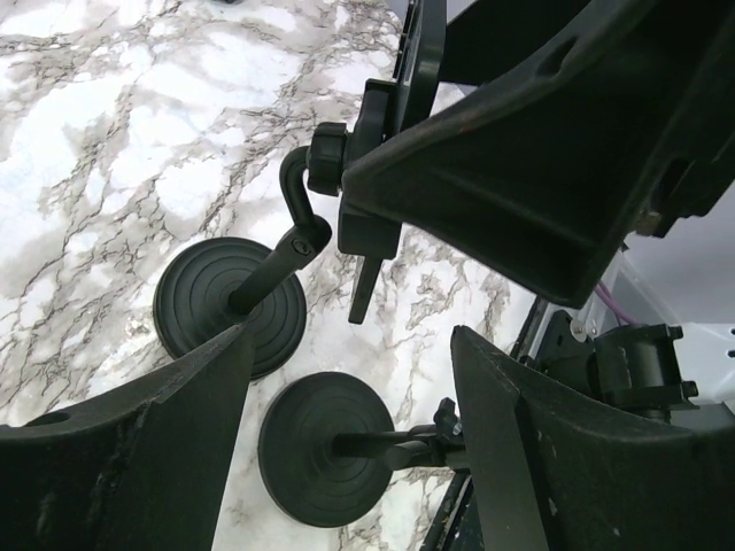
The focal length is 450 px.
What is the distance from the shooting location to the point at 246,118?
0.41 m

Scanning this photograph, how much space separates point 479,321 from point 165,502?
1.377 feet

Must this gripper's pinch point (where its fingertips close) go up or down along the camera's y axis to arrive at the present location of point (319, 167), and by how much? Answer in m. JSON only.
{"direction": "up", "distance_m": 0.061}

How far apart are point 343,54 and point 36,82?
29.7 cm

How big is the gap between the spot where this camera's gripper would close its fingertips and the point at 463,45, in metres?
0.12

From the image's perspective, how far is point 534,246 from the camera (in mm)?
128

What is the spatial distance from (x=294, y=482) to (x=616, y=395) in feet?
0.93

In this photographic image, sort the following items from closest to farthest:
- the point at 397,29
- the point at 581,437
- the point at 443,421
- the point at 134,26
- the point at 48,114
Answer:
the point at 581,437
the point at 443,421
the point at 48,114
the point at 134,26
the point at 397,29

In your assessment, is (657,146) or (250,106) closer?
(657,146)

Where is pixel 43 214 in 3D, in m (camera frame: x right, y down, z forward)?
(-0.219, -0.045, 0.297)

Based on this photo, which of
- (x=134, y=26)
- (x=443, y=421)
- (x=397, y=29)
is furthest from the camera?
(x=397, y=29)

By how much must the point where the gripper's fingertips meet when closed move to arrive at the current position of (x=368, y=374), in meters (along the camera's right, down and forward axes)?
(0.004, 0.062, 0.238)

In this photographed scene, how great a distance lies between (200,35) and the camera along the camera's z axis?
0.41 metres

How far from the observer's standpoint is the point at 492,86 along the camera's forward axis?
0.10 metres

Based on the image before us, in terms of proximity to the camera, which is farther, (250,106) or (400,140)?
(250,106)

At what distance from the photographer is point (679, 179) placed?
0.11 metres

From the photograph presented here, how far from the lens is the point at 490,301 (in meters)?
0.50

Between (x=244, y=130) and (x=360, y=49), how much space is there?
20.3 cm

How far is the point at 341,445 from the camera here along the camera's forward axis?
319mm

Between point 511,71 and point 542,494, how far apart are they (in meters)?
0.09

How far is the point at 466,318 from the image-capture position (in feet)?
1.54

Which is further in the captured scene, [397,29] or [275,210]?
[397,29]

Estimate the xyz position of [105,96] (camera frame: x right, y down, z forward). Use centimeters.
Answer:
(-20.5, -14.2, 34.4)

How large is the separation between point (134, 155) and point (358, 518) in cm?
32.2

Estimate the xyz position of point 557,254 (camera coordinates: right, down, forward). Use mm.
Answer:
(52, -8, 126)

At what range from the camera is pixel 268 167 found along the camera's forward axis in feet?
1.32

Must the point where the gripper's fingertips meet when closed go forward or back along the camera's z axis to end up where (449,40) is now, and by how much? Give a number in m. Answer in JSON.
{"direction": "forward", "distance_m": 0.026}
